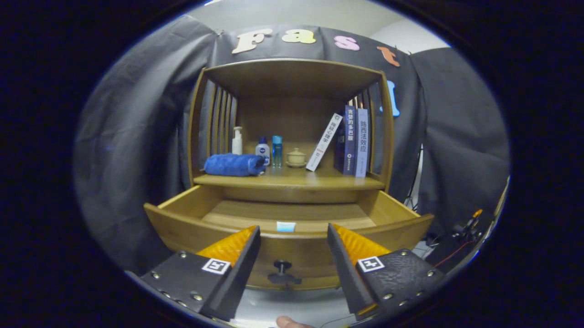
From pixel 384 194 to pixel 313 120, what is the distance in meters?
0.489

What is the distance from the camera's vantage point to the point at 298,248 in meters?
0.164

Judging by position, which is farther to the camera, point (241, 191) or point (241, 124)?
point (241, 124)

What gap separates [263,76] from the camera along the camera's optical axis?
1.312 ft

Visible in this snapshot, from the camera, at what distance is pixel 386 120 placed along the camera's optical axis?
0.340 metres

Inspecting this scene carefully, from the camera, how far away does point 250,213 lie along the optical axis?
15.94 inches

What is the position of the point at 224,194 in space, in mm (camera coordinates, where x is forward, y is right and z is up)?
(468, -244, -98)

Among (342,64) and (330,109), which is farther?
(330,109)

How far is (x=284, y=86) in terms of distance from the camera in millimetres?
498

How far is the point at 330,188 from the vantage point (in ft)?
1.148

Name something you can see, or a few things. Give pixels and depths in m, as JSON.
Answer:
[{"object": "open drawer", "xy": [283, 217], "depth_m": 0.402}, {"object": "leaning book", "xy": [323, 141], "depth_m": 0.508}, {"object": "folded blue towel", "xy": [234, 164], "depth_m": 0.389}]

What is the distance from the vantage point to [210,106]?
0.398m

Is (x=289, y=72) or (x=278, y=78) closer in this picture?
(x=289, y=72)

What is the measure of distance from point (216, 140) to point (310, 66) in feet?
1.362

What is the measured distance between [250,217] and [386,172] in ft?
1.322

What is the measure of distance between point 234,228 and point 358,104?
0.602m

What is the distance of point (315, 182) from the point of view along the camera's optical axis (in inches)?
14.85

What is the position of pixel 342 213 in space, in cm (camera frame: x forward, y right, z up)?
(42.2, 14.2, -15.1)
